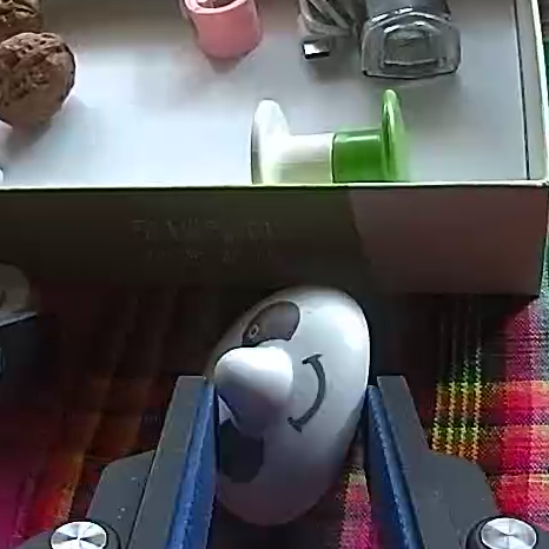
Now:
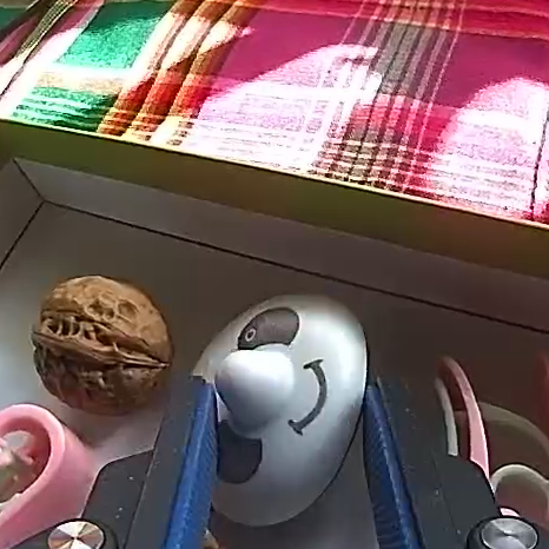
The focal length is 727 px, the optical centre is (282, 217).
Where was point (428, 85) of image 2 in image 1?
out of view
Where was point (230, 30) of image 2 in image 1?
out of view
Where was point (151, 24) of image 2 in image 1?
out of view
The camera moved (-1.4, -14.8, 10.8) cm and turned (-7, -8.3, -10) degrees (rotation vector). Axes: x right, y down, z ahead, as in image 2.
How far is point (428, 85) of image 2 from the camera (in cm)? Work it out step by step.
Same point in image 1: out of view, so can't triangulate
Depth by eye ≈ 19.0 cm
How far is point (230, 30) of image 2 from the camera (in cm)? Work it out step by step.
Same point in image 1: out of view, so can't triangulate
Depth by eye ≈ 22.3 cm
